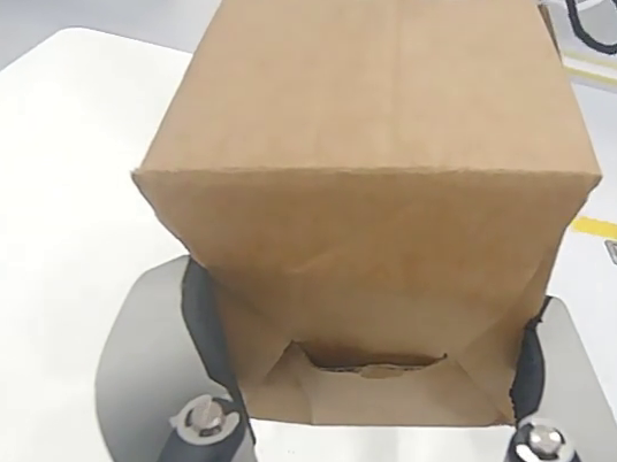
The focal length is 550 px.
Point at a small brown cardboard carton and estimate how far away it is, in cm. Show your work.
Location: (379, 170)
Endpoints: (152, 206), (578, 210)
Apparent size = sqrt((578 - 152)**2 + (210 - 206)**2) = 426 px
Real size ~ 7.1 cm
Depth = focal length * real size / apparent size = 550 * 7.1 / 426 = 9.2 cm
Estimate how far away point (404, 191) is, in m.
0.088
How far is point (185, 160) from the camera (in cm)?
8.9
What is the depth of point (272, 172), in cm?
8.7
